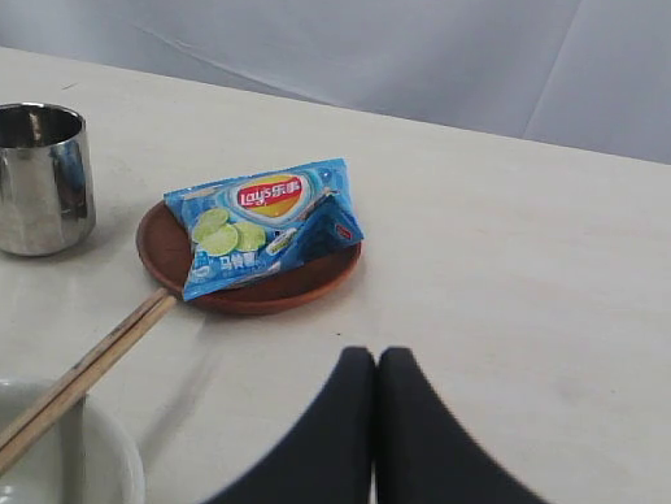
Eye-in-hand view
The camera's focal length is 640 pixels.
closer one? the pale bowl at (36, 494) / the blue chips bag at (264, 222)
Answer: The pale bowl sits closer.
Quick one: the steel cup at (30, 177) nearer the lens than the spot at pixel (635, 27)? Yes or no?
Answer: Yes.
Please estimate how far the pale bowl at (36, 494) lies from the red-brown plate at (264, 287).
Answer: Around 17.4 centimetres.
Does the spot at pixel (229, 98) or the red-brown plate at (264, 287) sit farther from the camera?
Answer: the spot at pixel (229, 98)
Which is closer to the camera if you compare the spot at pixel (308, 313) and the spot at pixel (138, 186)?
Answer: The spot at pixel (308, 313) is in front.
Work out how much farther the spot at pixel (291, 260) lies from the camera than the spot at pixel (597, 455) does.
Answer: 6.3 centimetres more distance.
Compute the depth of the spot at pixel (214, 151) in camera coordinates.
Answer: About 57.3 centimetres.
